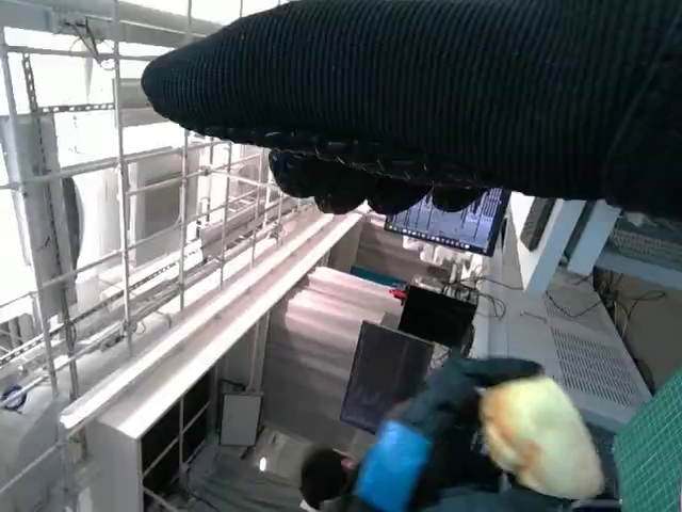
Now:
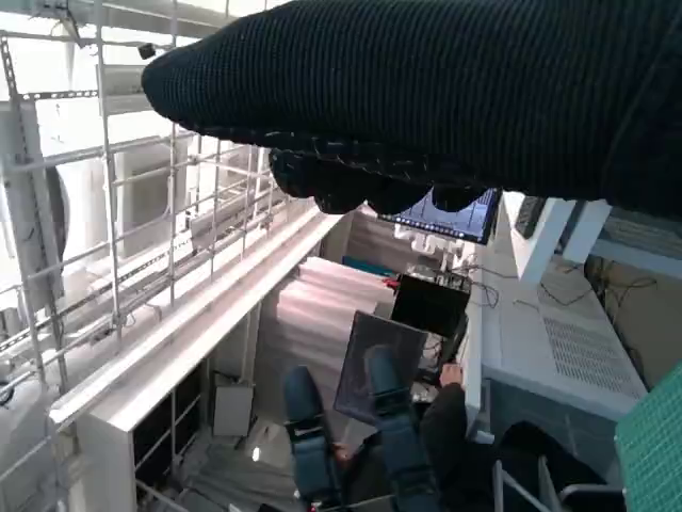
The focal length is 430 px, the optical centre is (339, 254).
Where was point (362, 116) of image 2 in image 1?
on the gripper
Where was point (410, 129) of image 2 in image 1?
on the gripper
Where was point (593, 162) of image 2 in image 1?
on the gripper
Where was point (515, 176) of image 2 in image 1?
on the gripper
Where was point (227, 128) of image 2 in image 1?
on the gripper
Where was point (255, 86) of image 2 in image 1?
on the gripper
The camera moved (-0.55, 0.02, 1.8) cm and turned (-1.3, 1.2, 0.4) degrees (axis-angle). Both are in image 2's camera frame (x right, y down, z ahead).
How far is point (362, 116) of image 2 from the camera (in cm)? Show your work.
Match in image 1: it moves with the camera, so can't triangulate
Depth: about 6.5 cm
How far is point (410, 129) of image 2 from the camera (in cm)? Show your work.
Match in image 1: it moves with the camera, so can't triangulate
Depth: about 6.3 cm
